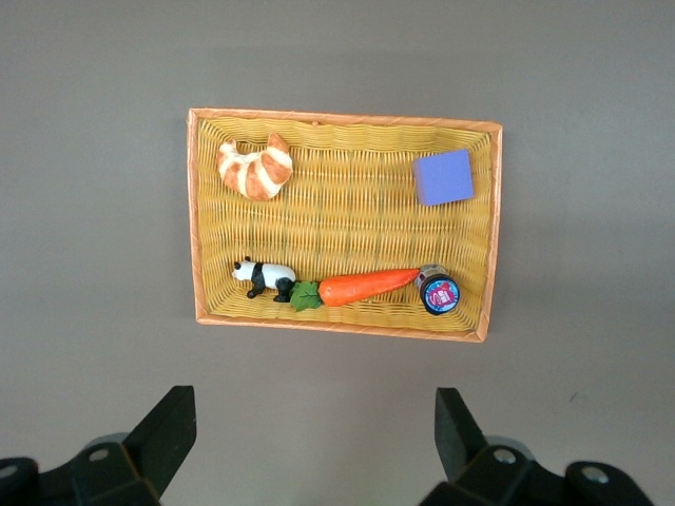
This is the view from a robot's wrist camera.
dist point (653, 432) to point (454, 179)?
a) 51.1 centimeters
b) 91.6 centimeters
c) 294.8 centimeters
d) 164.4 centimeters
Answer: a) 51.1 centimeters
How far off is point (99, 100) from whoever took this picture?
a) 13.2 centimeters
b) 27.5 centimeters
c) 57.2 centimeters
d) 118.9 centimeters
Answer: c) 57.2 centimeters
Which is nearest the camera out of point (653, 432) and point (454, 179)?
a) point (653, 432)
b) point (454, 179)
Answer: b) point (454, 179)
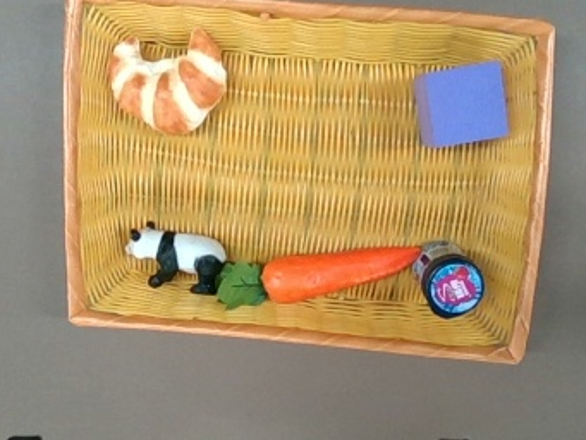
dist point (43, 389) to point (263, 401)?
a) 21.7 centimeters
b) 11.6 centimeters
c) 40.8 centimeters
Answer: a) 21.7 centimeters
How far off is point (153, 88) from whoever took this picture?
a) 28.7 centimeters
b) 14.7 centimeters
c) 56.3 centimeters
Answer: c) 56.3 centimeters
Which is nearest the camera out of point (43, 389) and point (538, 133)?
a) point (43, 389)
b) point (538, 133)
Answer: b) point (538, 133)
